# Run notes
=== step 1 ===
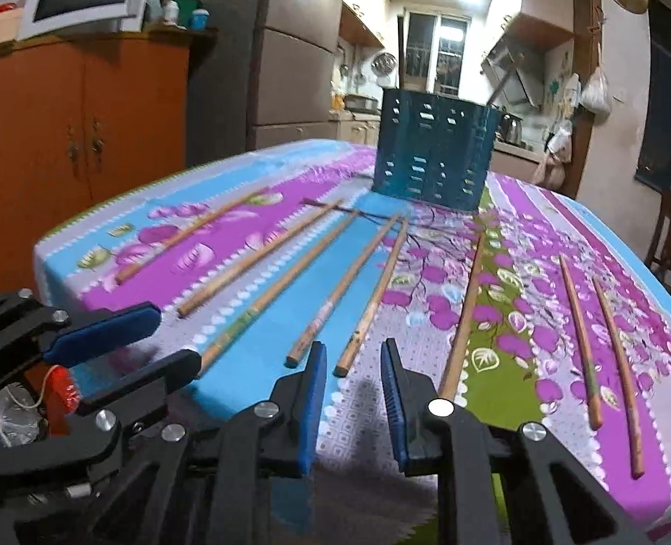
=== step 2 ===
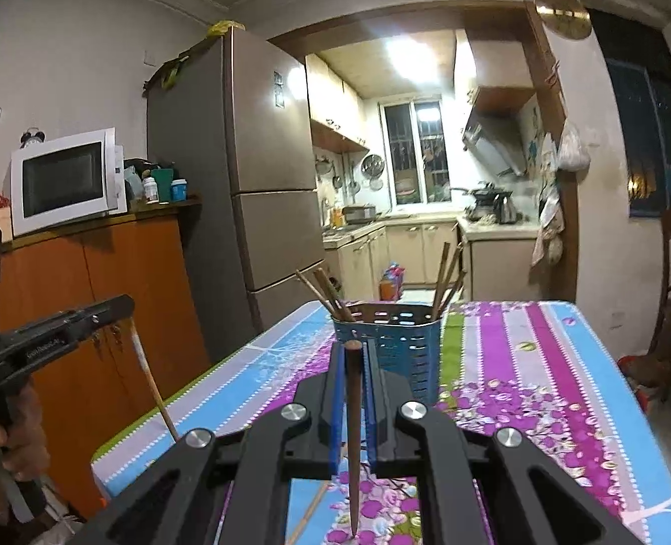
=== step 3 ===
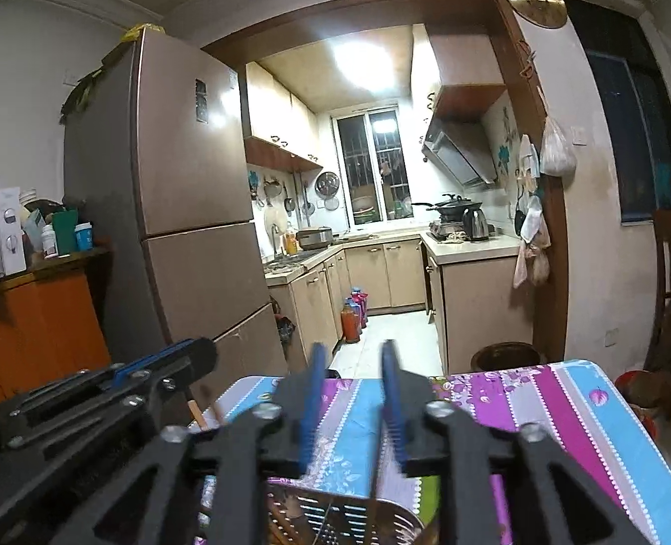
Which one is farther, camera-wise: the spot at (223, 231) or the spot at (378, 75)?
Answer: The spot at (378, 75) sits farther back.
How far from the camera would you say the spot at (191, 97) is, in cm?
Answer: About 85.1 centimeters from the camera.
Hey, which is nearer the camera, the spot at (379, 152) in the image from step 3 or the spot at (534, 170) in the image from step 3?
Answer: Pretty sure it's the spot at (534, 170) in the image from step 3.
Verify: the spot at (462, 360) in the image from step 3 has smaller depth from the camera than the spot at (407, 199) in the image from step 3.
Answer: yep
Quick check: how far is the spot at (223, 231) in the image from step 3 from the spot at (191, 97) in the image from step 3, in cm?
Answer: About 50.0 centimeters.
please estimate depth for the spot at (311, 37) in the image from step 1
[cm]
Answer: It's about 96.7 centimeters away.
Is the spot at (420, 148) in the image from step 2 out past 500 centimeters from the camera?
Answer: nope
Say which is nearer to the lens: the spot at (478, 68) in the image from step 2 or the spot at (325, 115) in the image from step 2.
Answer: Looks like the spot at (478, 68) in the image from step 2.
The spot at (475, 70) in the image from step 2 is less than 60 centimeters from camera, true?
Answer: nope
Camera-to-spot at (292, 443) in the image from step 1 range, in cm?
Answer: It's about 7.0 centimeters away.
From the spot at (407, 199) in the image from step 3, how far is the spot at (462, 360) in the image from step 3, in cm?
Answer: Approximately 223.2 centimeters.
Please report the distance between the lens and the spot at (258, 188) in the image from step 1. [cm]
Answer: The spot at (258, 188) in the image from step 1 sits about 37.8 centimeters away.
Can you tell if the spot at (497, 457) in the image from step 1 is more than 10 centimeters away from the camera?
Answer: nope
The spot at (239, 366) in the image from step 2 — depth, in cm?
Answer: Close to 60.5 centimeters.
